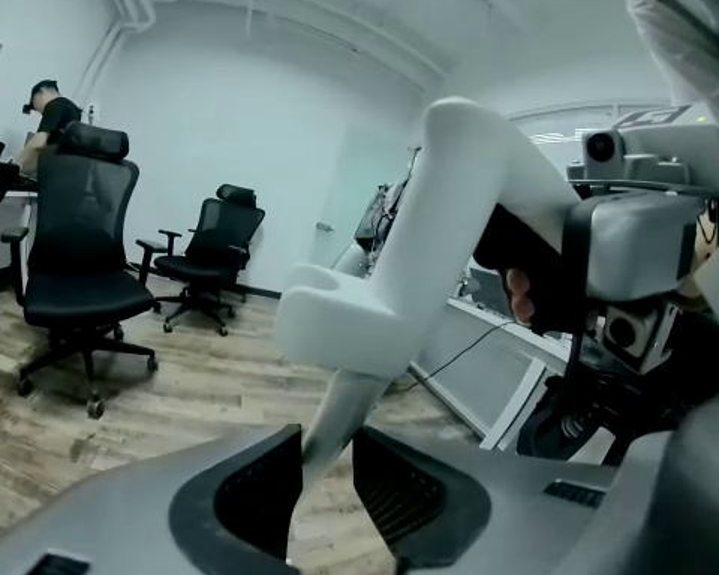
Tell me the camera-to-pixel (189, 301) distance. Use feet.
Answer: 5 feet
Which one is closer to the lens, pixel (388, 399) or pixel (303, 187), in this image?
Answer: Pixel (388, 399)
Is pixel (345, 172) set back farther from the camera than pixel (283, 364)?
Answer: Yes
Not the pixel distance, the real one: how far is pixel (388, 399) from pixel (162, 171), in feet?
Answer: 10 feet
